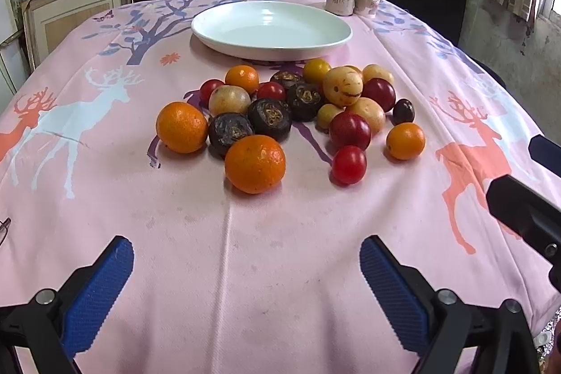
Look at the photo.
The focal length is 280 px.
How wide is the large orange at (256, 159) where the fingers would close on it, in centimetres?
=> Looks like 4.5cm.
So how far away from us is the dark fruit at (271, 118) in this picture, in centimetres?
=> The depth is 24.8cm.
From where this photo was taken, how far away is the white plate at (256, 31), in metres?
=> The white plate at (256, 31) sits about 0.437m away.
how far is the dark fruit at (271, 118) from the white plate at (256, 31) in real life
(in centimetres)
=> Around 26.5cm.
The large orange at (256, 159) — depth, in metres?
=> Looks like 0.197m.
